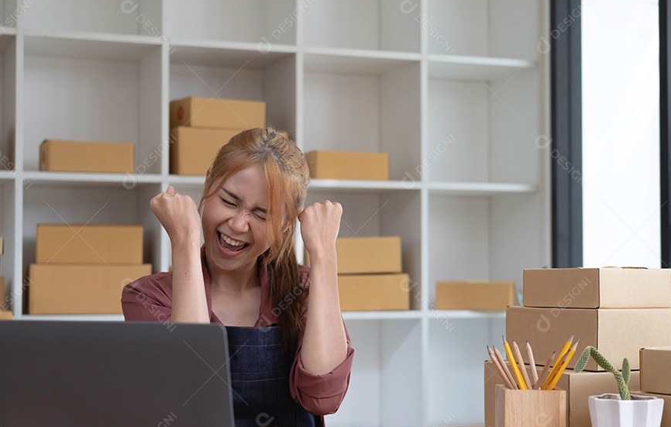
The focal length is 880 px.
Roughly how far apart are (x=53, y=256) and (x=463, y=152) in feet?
5.33

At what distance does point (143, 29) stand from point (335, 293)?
65.0 inches

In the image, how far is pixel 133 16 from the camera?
10.4 feet

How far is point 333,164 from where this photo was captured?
304cm

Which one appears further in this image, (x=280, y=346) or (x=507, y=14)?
(x=507, y=14)

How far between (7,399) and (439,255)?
8.28 ft

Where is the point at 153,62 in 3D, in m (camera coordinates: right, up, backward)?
(-0.61, 0.50, -2.98)

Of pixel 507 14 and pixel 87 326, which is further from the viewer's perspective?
pixel 507 14

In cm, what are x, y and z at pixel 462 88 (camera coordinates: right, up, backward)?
(51, 50, -353)

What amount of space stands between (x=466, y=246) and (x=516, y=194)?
313mm

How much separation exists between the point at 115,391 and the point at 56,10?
7.67ft

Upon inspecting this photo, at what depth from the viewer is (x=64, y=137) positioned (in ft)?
10.1

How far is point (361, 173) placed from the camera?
3081 millimetres

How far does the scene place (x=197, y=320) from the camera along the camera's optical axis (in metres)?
1.77

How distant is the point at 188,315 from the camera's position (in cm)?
176

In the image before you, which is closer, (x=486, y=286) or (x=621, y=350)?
(x=621, y=350)

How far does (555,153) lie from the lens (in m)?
3.13

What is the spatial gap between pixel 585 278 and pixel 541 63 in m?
1.85

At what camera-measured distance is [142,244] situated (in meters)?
2.98

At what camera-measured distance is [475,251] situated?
11.5 feet

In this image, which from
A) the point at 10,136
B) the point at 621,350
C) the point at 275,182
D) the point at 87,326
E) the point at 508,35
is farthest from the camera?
the point at 508,35

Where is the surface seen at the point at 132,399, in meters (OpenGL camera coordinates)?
(-0.24, -0.22, -1.06)

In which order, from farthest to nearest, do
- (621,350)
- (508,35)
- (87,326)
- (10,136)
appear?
(508,35) > (10,136) > (621,350) > (87,326)
